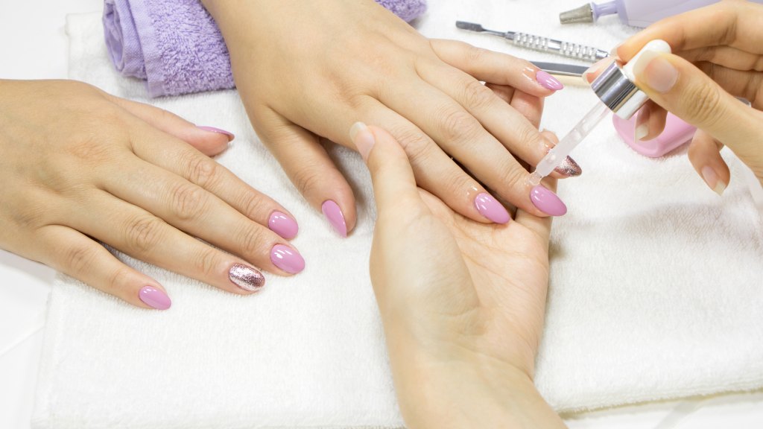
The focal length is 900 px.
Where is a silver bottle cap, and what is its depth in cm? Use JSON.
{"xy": [618, 91], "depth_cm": 40.7}
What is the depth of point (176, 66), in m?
0.55
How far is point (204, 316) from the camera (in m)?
0.47
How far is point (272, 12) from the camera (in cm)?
54.9
